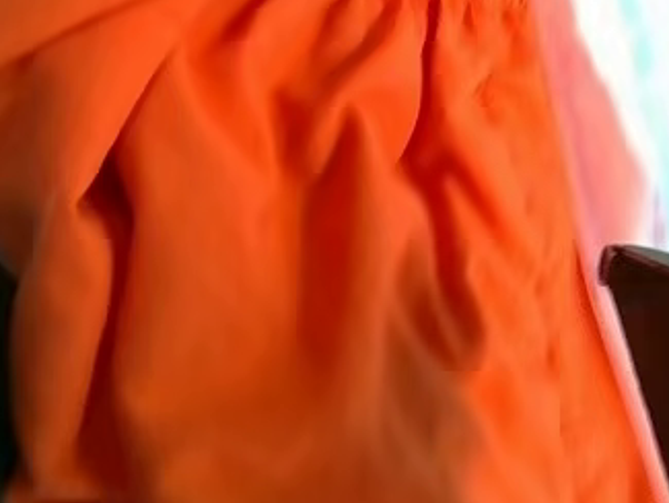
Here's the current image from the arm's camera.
Report the depth value at the orange cloth at (258,122).
0.100 m

Checking: how far is the orange cloth at (258,122) from the surface at (348,194)?
0.015 m

Estimate how far from the lens the surface at (221,19) is.
0.100 m

What's the depth of the surface at (15,174) in this frame?
0.081 m

How far is it from the surface at (221,19) over to the surface at (307,460)?
0.054 m

Give an estimate of the distance between the surface at (223,97) and the surface at (15,174).
0.027 m

